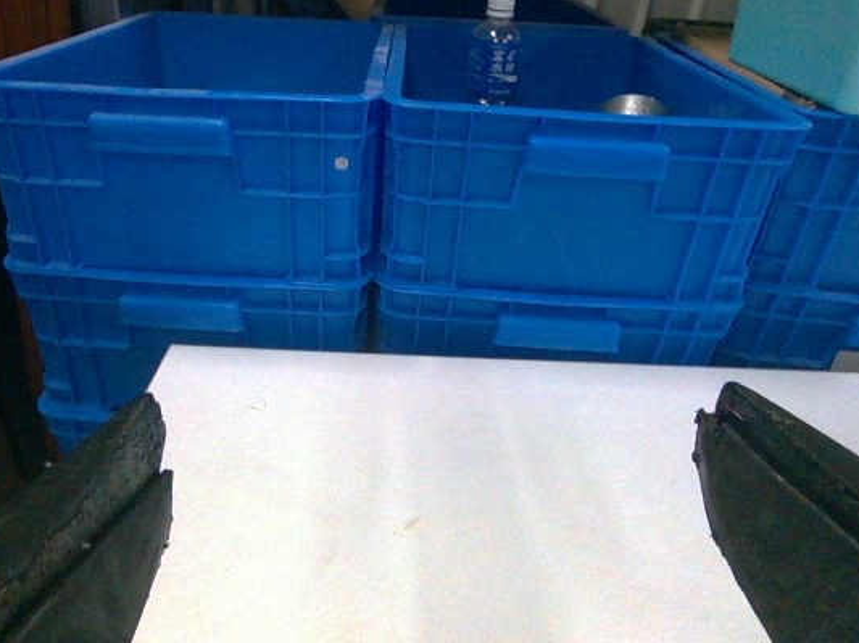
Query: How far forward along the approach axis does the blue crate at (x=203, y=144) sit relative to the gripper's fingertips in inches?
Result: approximately 14.9 inches
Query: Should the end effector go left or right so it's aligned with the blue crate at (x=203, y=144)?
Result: left
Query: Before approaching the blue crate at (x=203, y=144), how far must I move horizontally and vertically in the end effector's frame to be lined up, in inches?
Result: 5.3 inches left and 3.5 inches down
